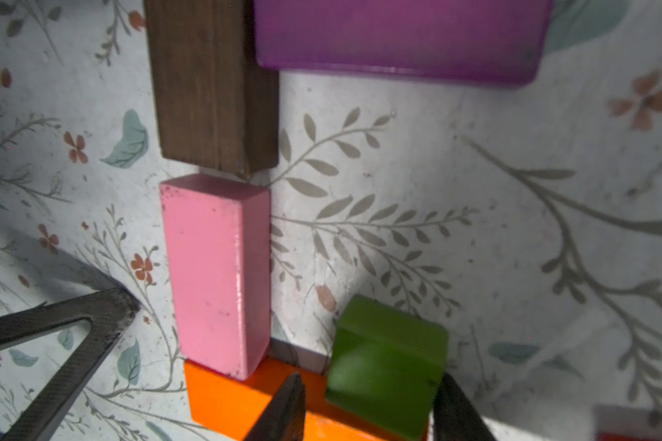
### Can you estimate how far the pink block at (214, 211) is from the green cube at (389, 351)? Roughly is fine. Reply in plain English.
The Euclidean distance from the green cube at (389, 351) to the pink block at (214, 211) measures 0.06 meters.

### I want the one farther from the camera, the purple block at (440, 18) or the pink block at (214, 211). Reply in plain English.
Of the two, the purple block at (440, 18) and the pink block at (214, 211), the farther is the pink block.

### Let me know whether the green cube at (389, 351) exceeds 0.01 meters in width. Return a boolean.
True

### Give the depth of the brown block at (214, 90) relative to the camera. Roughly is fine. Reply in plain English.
By my estimate, the brown block at (214, 90) is 0.07 meters from the camera.

